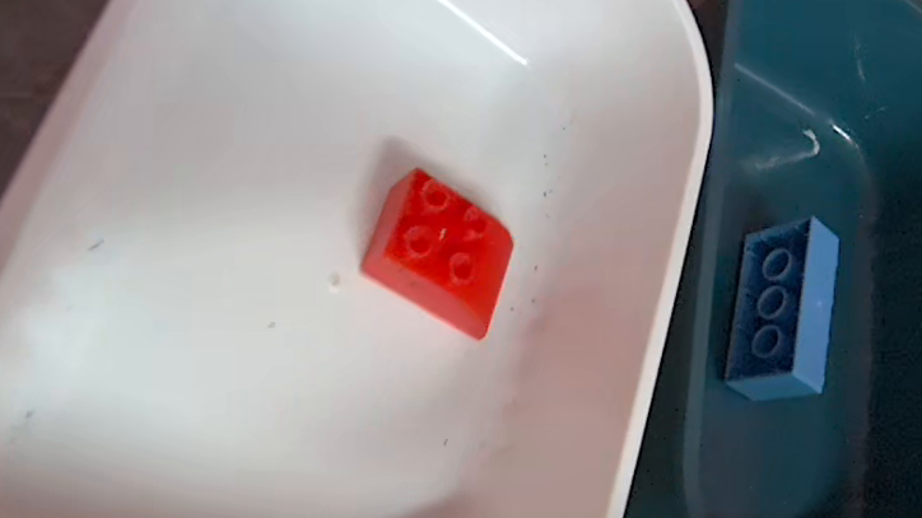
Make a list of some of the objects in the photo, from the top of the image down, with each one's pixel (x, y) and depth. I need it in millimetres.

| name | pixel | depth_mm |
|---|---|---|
| red toy brick | [429, 246] | 268 |
| blue toy brick | [786, 287] | 341 |

